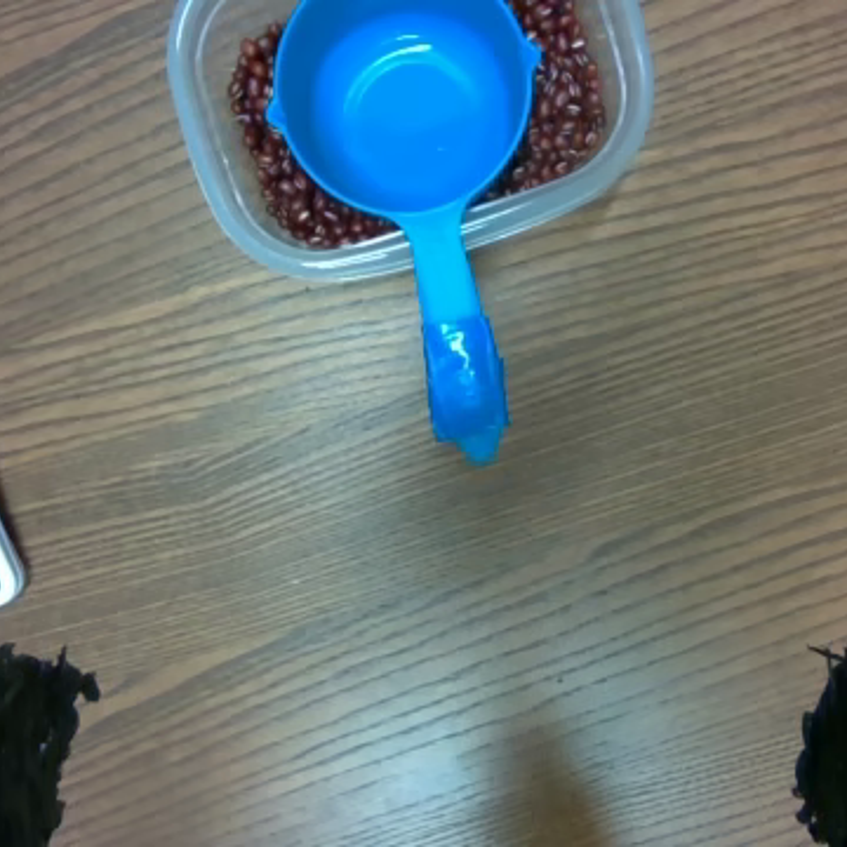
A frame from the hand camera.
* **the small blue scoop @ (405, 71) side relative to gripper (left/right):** left
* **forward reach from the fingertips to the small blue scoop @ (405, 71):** 24.8 cm
